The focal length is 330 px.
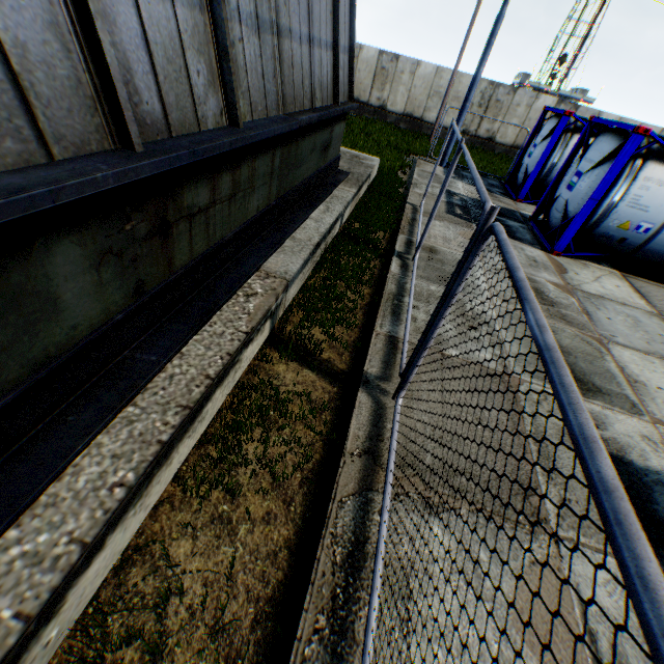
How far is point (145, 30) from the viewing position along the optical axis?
7.36 feet

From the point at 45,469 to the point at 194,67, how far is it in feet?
10.3

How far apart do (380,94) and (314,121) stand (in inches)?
817

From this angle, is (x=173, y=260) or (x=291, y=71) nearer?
(x=173, y=260)

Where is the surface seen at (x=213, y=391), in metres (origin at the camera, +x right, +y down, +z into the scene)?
(-1.04, 0.52, 2.90)

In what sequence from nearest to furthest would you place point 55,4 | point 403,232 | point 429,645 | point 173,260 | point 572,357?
1. point 55,4
2. point 429,645
3. point 173,260
4. point 572,357
5. point 403,232

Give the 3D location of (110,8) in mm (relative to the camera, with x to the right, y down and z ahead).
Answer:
(-1325, -1934, 1986)

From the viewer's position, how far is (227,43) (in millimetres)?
2924

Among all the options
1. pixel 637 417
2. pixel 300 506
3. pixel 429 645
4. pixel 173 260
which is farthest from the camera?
pixel 637 417

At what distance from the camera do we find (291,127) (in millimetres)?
4219

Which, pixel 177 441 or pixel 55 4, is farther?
pixel 177 441

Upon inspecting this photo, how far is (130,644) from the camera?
2.03 meters

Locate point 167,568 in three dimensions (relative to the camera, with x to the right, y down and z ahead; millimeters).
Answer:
(-1163, 1669, 2348)

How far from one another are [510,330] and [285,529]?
463 cm

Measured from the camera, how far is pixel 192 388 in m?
2.71

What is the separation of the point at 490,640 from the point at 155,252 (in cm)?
384

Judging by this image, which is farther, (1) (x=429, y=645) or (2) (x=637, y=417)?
(2) (x=637, y=417)

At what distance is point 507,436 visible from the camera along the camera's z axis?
372 cm

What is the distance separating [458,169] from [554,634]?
16.8 metres

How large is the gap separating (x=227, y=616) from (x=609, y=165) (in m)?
11.0

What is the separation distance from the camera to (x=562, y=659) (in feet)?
7.51

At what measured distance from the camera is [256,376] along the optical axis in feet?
12.6

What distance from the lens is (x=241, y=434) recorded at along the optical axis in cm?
324
